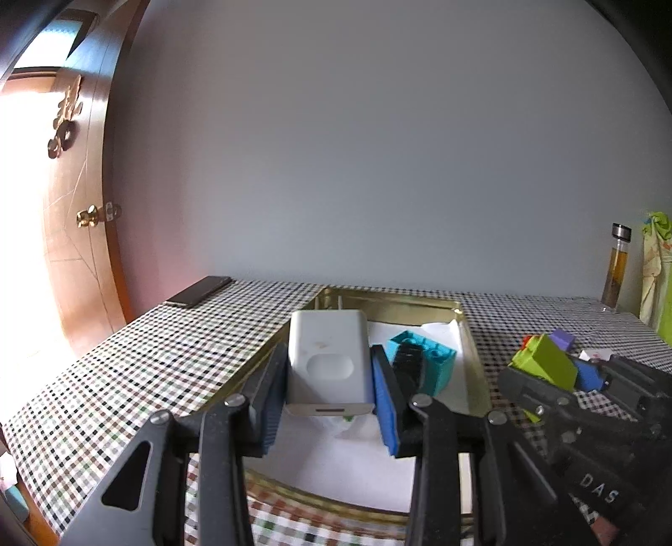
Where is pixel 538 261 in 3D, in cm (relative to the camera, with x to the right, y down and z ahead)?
(46.7, -5.5, 42.7)

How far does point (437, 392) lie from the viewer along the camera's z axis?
207mm

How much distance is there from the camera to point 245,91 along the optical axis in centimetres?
43.9

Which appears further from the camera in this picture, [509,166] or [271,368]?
[509,166]

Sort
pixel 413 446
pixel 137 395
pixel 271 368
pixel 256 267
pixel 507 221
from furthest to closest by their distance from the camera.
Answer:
pixel 256 267, pixel 507 221, pixel 137 395, pixel 271 368, pixel 413 446

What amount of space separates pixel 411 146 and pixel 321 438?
48.7 centimetres

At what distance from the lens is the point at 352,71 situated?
1.268 ft

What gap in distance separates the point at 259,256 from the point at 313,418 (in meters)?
0.430

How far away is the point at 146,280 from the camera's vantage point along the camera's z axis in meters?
0.670

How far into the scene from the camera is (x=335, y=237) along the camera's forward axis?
51.3 centimetres

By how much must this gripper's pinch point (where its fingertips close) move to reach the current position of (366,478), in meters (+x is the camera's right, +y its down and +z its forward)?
(0.027, 0.098, 0.009)

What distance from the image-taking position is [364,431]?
0.182 m

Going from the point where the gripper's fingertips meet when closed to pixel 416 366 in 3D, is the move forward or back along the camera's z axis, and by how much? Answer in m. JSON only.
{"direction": "forward", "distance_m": 0.059}

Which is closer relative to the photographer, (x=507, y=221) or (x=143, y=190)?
(x=507, y=221)

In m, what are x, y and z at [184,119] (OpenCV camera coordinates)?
(-0.372, -0.433, 0.484)

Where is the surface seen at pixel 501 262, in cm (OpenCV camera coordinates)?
(36.4, -5.0, 45.0)

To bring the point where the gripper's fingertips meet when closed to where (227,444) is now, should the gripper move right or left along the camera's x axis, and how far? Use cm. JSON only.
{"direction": "left", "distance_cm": 2.7}

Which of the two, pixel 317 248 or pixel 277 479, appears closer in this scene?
pixel 277 479

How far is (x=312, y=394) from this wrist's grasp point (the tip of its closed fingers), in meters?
0.036

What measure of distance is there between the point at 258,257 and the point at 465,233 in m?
0.448

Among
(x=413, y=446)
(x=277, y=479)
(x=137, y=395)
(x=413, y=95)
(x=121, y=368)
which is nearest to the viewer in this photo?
(x=413, y=446)

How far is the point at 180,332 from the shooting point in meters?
0.333

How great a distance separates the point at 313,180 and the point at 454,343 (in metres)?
0.392

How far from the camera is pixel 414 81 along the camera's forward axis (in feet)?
1.211

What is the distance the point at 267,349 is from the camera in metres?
0.232

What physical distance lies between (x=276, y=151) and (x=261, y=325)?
1.177 ft

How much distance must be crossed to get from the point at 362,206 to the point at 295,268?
0.633 feet
